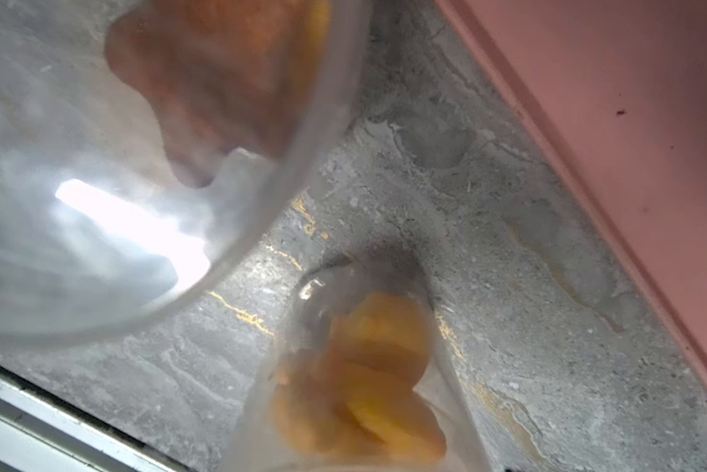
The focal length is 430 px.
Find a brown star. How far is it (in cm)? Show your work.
Location: (214, 46)
Endpoints: (120, 16), (300, 92)
Size in the image = sqrt((300 - 120)**2 + (92 - 16)**2) = 195 px
True size ~ 3.8 cm
Distance from the camera = focal length * true size / size in the image = 430 * 3.8 / 195 = 8.4 cm
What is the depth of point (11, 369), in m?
0.187
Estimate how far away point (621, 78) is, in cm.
14.5
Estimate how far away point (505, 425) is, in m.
0.185
